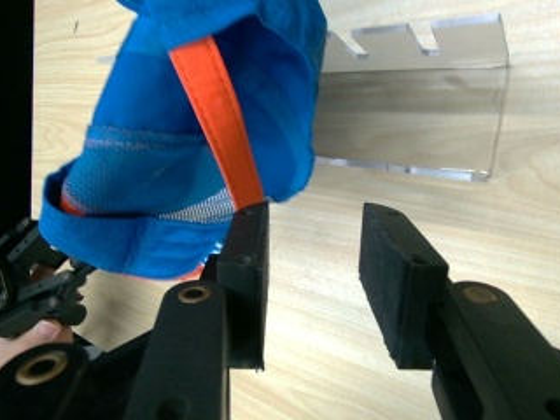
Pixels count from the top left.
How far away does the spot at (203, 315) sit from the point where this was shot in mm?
About 64mm.
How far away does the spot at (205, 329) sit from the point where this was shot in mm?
About 60mm.
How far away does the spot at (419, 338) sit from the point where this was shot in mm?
About 78mm.
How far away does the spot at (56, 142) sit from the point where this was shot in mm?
About 490mm.
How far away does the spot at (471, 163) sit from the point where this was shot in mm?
About 213mm.
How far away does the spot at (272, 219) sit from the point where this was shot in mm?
About 300mm.
